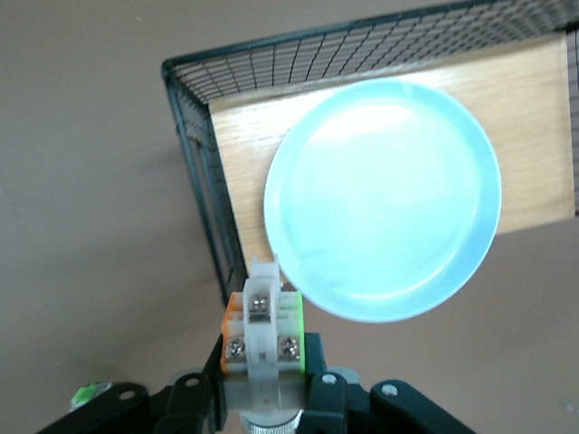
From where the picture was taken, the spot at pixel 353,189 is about 11 inches away.
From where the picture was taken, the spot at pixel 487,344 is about 20 inches away.
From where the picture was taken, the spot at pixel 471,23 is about 8 inches away.
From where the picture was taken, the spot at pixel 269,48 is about 7 inches away.
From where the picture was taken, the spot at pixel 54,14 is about 15 inches away.
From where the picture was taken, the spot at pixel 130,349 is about 18 inches away.
